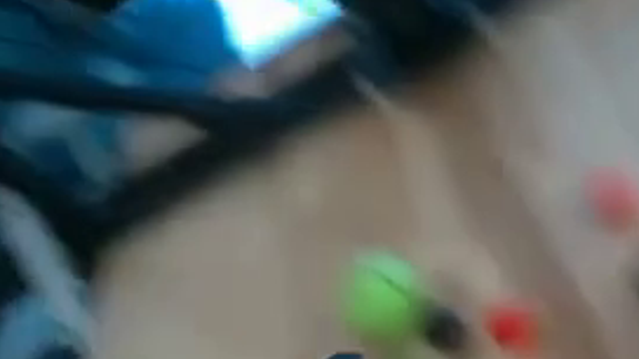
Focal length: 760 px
Please tell me the depth of the point at (x=480, y=343) as seen from the camera. (in inches) Round it. Format: JSON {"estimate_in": 17}
camera to the point at (x=196, y=348) distance pls
(in inches) Round it. Format: JSON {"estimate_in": 23}
how far is the point at (x=182, y=66) from the point at (x=66, y=226) in real life
(in inches) Round it. Format: JSON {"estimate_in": 7}
What's farther from the viewpoint: the point at (x=579, y=263) or the point at (x=102, y=263)? Format: JSON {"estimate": "point at (x=102, y=263)"}
which is nearer, the point at (x=337, y=177) or the point at (x=182, y=66)
Format: JSON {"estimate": "point at (x=337, y=177)"}
What's the camera's distance to the point at (x=66, y=226), in inches? Round it. Format: JSON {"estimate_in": 29}
How far are the point at (x=579, y=263) and the point at (x=337, y=177) from each other, in inches? Round it. Format: JSON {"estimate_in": 9}
